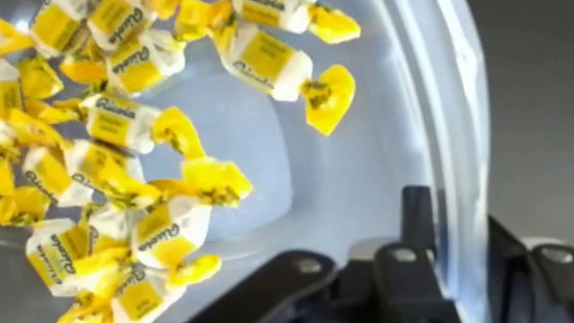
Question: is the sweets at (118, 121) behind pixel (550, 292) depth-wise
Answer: Yes.

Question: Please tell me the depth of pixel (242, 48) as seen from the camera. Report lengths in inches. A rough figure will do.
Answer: ~8 inches.

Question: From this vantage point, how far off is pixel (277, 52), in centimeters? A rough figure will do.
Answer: ~20 centimeters.

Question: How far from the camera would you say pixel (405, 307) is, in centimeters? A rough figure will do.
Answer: ~10 centimeters.

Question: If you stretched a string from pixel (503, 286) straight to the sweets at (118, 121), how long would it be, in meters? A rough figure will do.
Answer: ~0.13 meters.

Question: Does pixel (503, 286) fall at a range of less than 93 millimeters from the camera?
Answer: No.

